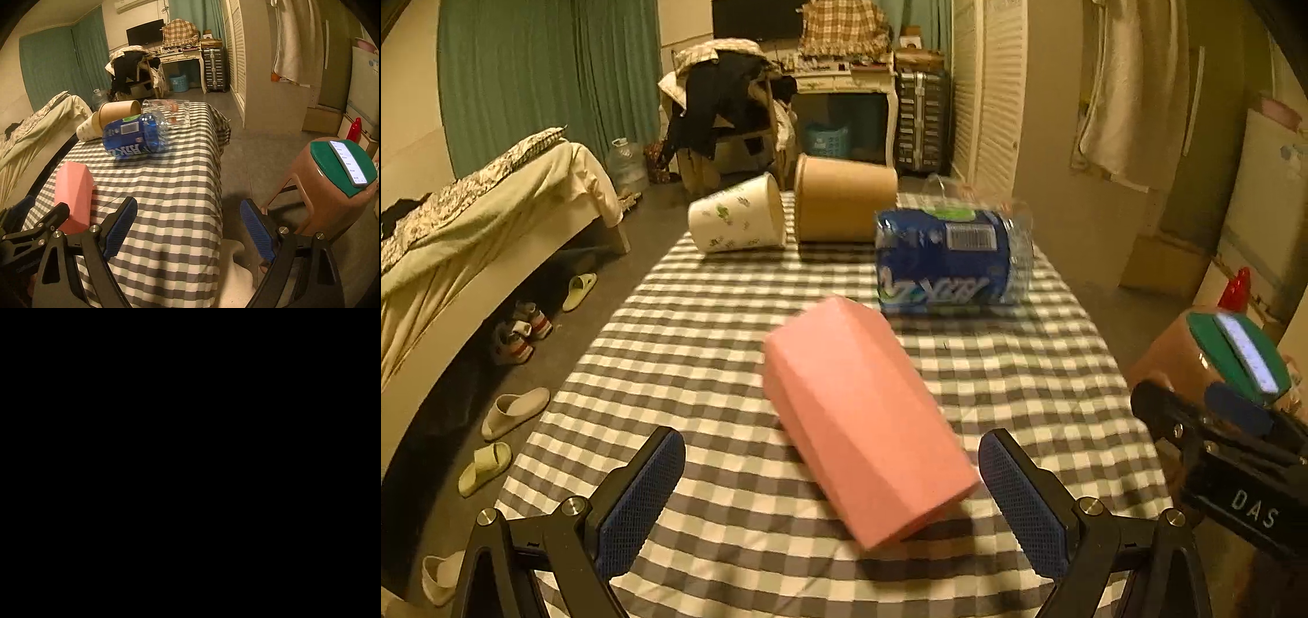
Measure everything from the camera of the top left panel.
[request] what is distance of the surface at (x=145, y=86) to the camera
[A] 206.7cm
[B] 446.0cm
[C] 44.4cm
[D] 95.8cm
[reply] [A]
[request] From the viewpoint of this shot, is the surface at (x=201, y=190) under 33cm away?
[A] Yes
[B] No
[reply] [A]
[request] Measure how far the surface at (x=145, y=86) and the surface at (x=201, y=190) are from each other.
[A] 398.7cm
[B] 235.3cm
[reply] [B]
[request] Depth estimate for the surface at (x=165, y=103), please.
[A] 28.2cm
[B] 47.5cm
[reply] [A]
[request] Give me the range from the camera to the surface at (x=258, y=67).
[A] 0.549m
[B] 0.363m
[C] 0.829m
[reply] [C]
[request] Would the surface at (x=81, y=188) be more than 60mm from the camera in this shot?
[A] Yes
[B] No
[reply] [A]
